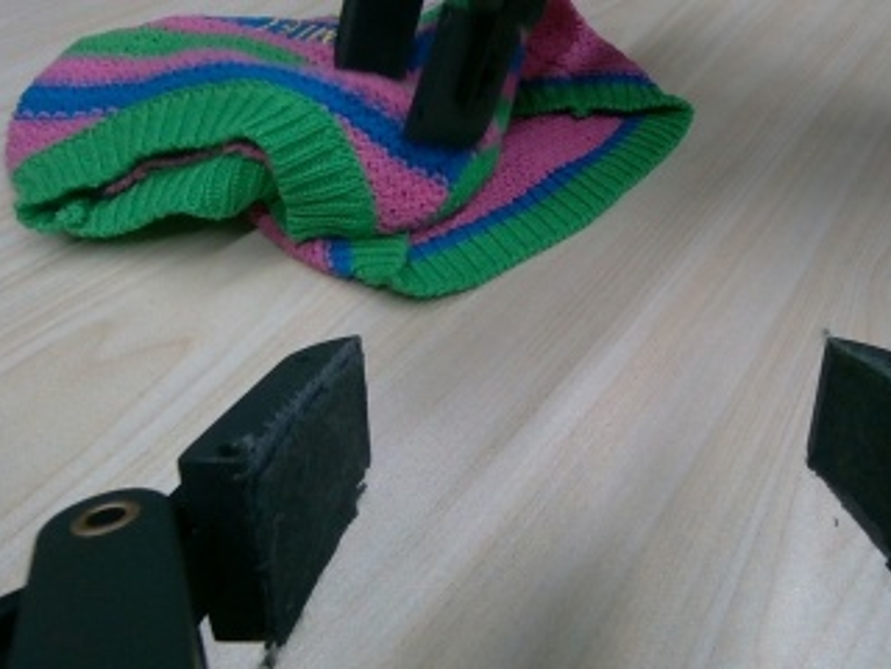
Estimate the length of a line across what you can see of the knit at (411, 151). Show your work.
True span ≈ 22.0 cm
Edges: (10, 170), (677, 140)
Span in the image = sqrt((677 - 10)^2 + (170 - 140)^2) = 668 px
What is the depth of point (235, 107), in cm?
17.3
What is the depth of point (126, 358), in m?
0.16
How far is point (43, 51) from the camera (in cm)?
24.1
